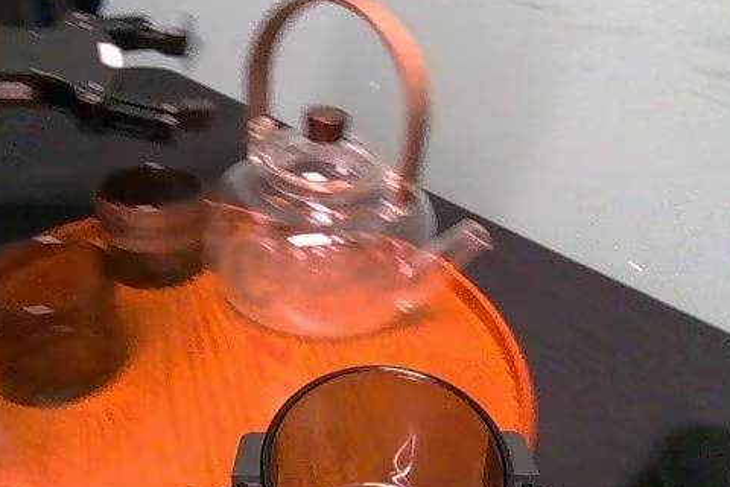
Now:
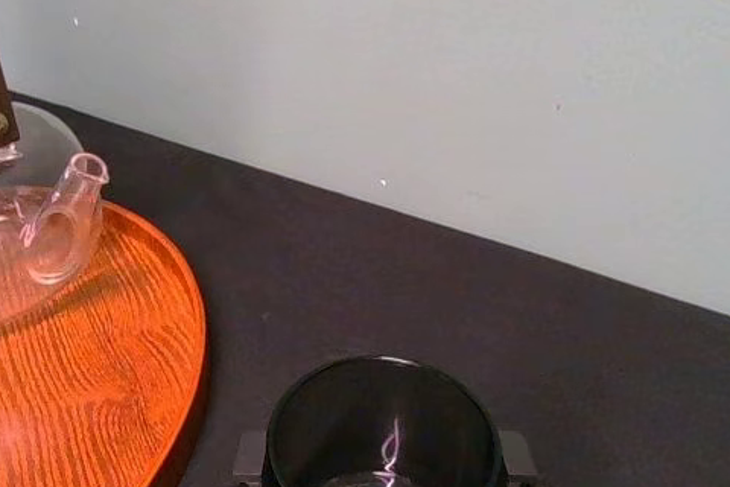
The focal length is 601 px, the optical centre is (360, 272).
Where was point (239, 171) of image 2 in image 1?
[501, 234]
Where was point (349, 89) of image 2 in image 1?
[626, 184]
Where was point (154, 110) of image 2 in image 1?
[429, 170]
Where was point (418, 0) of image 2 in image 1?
[716, 125]
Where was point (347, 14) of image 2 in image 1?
[642, 125]
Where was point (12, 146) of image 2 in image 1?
[408, 206]
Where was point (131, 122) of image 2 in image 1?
hidden
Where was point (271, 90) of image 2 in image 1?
[549, 173]
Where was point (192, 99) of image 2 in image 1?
[469, 168]
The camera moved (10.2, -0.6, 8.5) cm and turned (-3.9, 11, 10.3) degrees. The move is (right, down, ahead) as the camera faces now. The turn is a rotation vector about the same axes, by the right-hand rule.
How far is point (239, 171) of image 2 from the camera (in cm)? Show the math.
Match in image 1: (501, 234)
Lens distortion: small
With the camera's turn undone = (501, 234) rotated by (3.9, -11, -10.3) degrees = (372, 180)
Disparity in x = 372 - 239 = 133 px
Pixels from centre = 372 - 360 = 12 px
Depth = (focal length * move right - pixels from centre * move ahead) / disparity = (601 * 10.2 - 12 * 8.5) / 133 = (6130.2 - 102) / 133 = 6028.2 / 133 = 45.3 cm
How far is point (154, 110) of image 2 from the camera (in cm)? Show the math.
Match in image 1: (429, 170)
Lens distortion: small
With the camera's turn undone = (429, 170) rotated by (3.9, -11, -10.3) degrees = (291, 127)
Disparity in x = 291 - 154 = 137 px
Pixels from centre = 291 - 360 = -69 px
Depth = (focal length * move right - pixels from centre * move ahead) / disparity = (601 * 10.2 - (-69) * 8.5) / 137 = (6130.2 - (-586.5)) / 137 = 6716.7 / 137 = 49.0 cm
